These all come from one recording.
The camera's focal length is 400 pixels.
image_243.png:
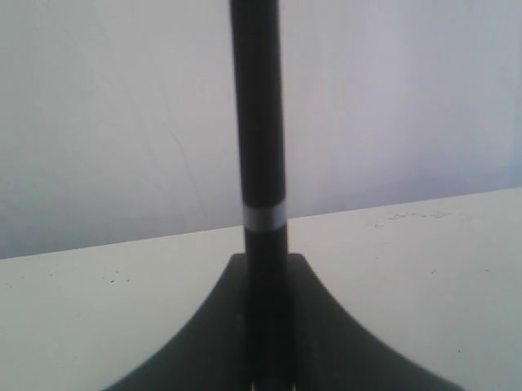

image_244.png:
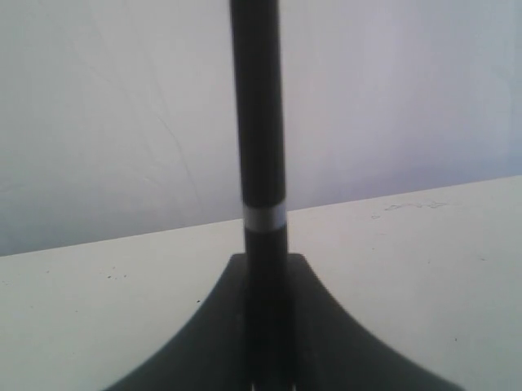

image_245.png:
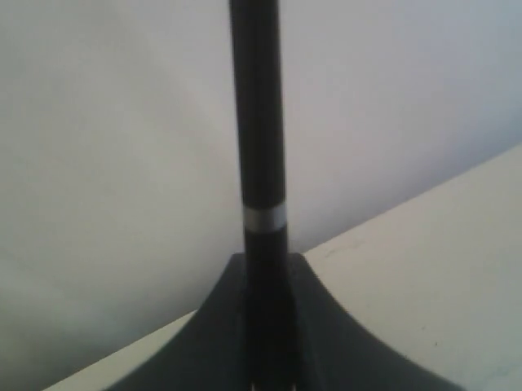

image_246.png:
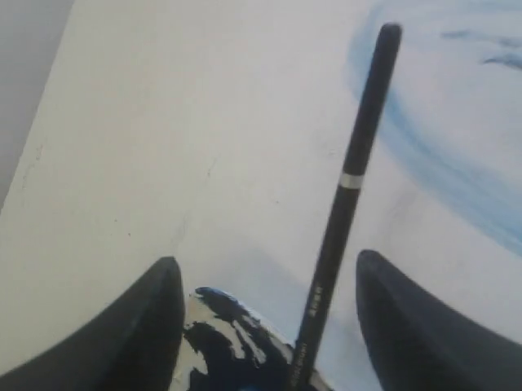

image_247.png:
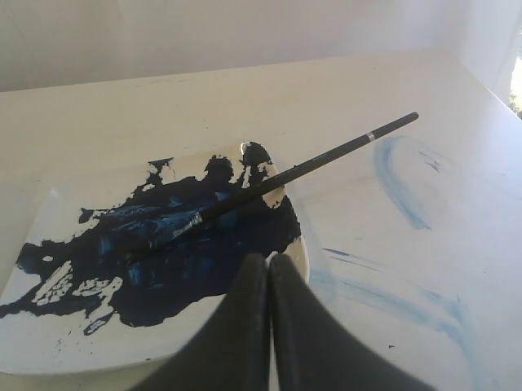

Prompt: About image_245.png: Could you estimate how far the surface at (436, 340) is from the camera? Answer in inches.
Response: 16.4 inches.

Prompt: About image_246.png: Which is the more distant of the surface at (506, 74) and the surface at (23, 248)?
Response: The surface at (23, 248).

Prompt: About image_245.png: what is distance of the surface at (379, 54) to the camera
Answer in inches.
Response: 20.4 inches.

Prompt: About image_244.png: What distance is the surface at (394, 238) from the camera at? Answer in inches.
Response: 18.0 inches.

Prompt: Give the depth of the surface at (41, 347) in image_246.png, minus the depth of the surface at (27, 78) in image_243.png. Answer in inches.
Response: -4.4 inches.

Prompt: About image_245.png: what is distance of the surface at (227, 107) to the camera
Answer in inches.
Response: 22.8 inches.

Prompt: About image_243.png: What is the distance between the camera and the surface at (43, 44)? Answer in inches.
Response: 19.9 inches.

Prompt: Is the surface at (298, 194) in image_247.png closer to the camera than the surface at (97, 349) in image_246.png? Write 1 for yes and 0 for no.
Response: 0

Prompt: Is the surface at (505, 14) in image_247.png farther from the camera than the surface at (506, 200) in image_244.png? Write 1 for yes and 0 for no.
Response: 1

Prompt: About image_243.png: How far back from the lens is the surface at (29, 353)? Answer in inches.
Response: 15.9 inches.

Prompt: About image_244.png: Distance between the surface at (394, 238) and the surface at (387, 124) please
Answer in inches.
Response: 6.7 inches.

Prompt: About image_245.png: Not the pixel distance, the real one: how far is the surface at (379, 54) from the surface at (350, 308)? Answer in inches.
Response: 12.9 inches.

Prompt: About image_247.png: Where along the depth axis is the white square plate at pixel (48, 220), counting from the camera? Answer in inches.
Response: 15.4 inches.

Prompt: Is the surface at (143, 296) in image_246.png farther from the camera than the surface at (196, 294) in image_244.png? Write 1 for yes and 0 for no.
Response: 0

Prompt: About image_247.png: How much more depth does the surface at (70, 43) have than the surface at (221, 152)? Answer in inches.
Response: 12.4 inches.

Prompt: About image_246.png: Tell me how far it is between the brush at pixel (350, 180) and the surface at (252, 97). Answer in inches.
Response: 3.2 inches.

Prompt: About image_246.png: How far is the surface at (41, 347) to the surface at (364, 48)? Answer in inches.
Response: 16.7 inches.

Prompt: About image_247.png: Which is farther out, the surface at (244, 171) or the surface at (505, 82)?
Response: The surface at (505, 82).

